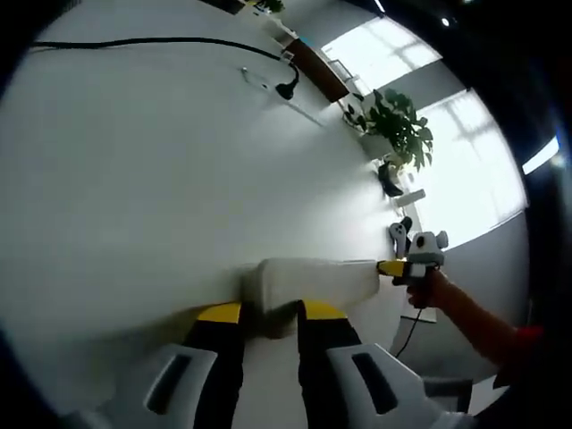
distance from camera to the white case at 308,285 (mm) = 138
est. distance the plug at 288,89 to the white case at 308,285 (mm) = 321
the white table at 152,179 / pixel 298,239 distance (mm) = 147
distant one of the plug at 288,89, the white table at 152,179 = plug
